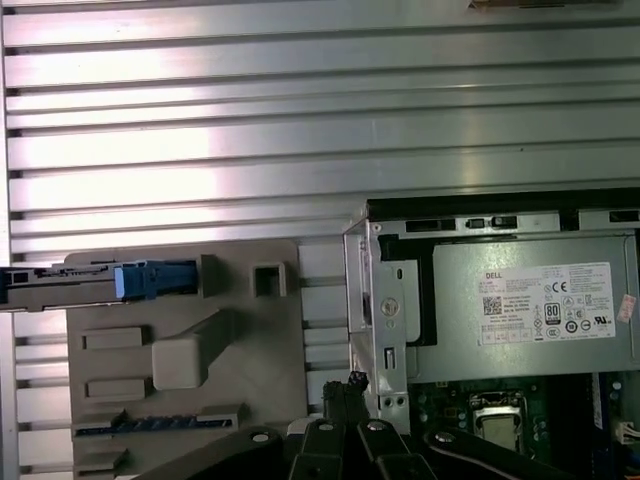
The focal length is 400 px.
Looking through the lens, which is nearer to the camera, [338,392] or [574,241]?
[338,392]

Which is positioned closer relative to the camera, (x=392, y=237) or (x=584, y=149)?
(x=392, y=237)

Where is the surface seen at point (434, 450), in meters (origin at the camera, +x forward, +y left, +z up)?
(0.104, -0.031, -0.054)

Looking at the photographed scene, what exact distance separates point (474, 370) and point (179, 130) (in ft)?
1.06

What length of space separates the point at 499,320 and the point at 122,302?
21.0 cm

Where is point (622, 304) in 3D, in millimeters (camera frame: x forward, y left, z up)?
(220, -171, -33)

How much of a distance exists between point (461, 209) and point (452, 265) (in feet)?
0.10

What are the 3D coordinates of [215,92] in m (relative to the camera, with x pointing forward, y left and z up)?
(0.377, 0.099, 0.146)

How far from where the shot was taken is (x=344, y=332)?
372 mm

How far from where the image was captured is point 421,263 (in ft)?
0.68

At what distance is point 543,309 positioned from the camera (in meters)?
0.22

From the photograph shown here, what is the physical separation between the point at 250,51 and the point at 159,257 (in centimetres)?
21.4

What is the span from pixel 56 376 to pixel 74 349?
0.04 meters

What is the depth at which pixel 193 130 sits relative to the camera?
0.38m

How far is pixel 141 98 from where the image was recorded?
376mm

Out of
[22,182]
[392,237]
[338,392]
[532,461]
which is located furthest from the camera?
[22,182]

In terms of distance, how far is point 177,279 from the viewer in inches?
11.58

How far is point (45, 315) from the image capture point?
369 millimetres

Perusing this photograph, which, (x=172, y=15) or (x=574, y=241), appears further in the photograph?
(x=172, y=15)

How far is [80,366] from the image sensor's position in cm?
35.9

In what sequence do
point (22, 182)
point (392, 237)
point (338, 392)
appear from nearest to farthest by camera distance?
point (338, 392) → point (392, 237) → point (22, 182)

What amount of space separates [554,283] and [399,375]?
0.336ft

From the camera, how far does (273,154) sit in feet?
1.24
